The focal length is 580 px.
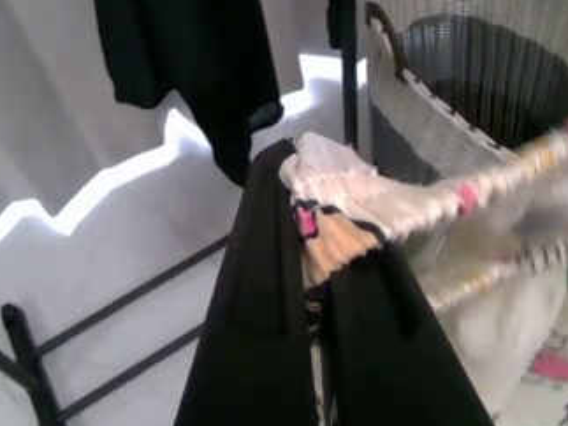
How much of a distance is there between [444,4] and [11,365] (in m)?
0.97

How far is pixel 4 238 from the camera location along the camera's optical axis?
117.2 centimetres

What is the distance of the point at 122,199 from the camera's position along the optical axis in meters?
1.22

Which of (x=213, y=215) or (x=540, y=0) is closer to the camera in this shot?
(x=540, y=0)

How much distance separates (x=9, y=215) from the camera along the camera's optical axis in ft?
3.94

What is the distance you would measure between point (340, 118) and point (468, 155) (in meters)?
0.60

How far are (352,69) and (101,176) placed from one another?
650 mm

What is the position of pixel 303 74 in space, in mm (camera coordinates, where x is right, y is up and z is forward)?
(42, 325, 1335)

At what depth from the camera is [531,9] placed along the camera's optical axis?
936mm

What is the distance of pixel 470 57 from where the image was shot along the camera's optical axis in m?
1.11

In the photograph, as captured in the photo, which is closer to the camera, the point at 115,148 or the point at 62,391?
the point at 62,391

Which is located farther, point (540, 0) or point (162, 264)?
point (162, 264)

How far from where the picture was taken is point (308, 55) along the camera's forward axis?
133.3 centimetres

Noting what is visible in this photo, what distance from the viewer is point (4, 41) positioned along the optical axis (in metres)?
0.97

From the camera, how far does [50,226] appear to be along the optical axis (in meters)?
1.19

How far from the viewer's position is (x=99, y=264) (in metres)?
1.15

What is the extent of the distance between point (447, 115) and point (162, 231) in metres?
0.67

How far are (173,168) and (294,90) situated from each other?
34.8 cm

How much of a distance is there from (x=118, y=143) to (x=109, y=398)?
1.817 feet

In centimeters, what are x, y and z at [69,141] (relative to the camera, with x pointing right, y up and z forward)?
(-46.4, 15.3, 119.4)

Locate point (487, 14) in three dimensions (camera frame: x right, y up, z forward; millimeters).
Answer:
(363, 355, 1024)
